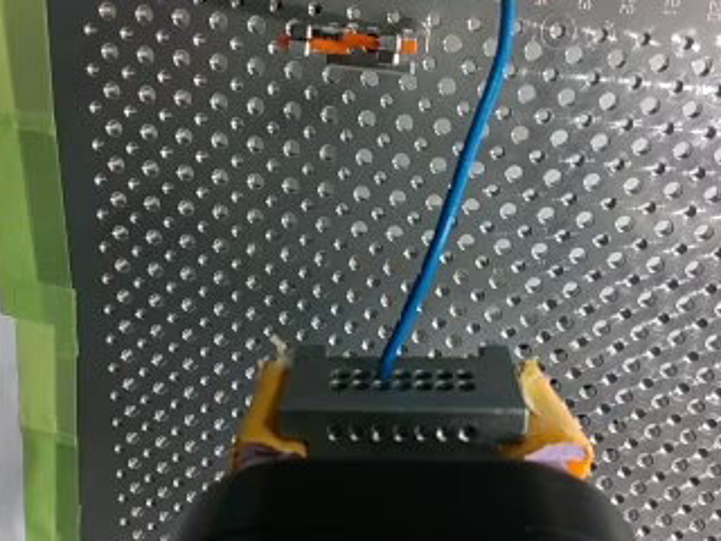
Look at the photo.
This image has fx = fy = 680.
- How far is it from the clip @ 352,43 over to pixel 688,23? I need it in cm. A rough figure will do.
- 21 cm or so.
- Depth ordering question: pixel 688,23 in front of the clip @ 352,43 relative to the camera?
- no
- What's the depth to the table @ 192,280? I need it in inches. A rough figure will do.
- That's 16 in.
